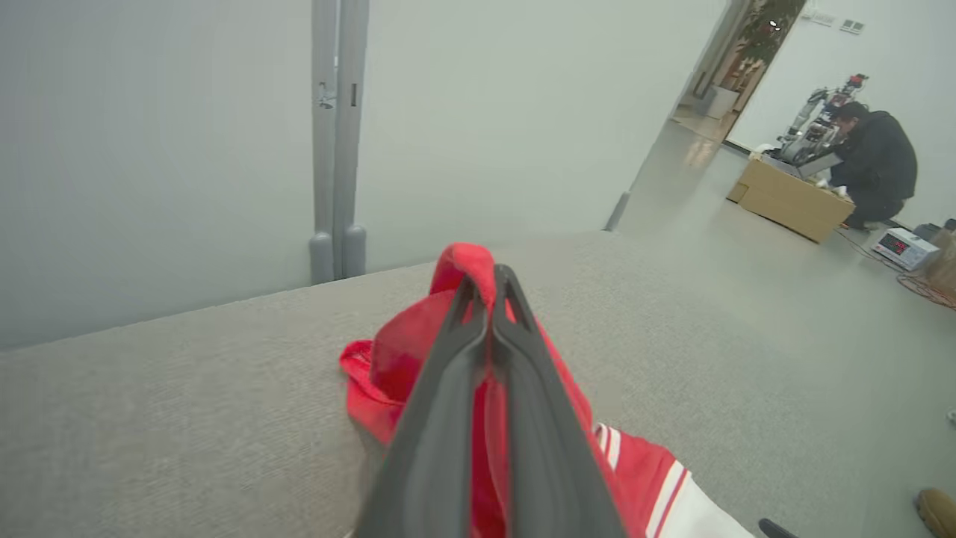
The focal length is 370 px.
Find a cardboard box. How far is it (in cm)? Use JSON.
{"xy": [791, 198], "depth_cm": 217.0}
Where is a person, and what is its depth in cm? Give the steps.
Location: (873, 161)
Opposite edges: (872, 111), (872, 222)
Size in the image = 222 - 111 = 111 px
Physical size ≈ 77.9 cm
Depth = focal length * physical size / size in the image = 370 * 77.9 / 111 = 259.7 cm
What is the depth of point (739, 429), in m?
0.375
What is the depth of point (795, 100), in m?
3.382
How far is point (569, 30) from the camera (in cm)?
70.4
